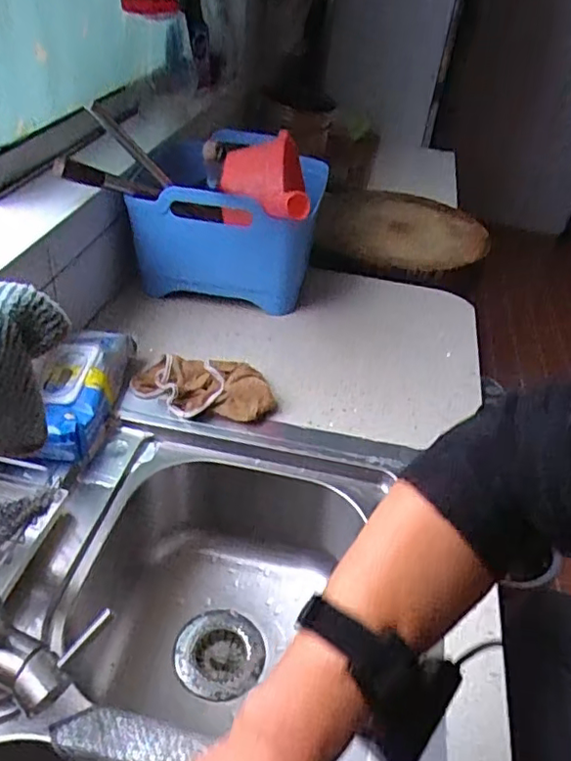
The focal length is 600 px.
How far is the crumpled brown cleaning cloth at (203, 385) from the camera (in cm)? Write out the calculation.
Edge pixels: (130, 382), (275, 397)
Actual span ≈ 19.4 cm
Span in pixels = √((275 - 130)² + (397 - 382)²) = 146 px
Distance from the camera = focal length · actual span / span in pixels = 600 · 19.4 / 146 = 79.7 cm
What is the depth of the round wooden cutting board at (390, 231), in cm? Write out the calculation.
Edge pixels: (316, 221), (490, 243)
Actual span ≈ 36.1 cm
Span in pixels = √((490 - 316)² + (243 - 221)²) = 175 px
Distance from the camera = focal length · actual span / span in pixels = 600 · 36.1 / 175 = 123.8 cm
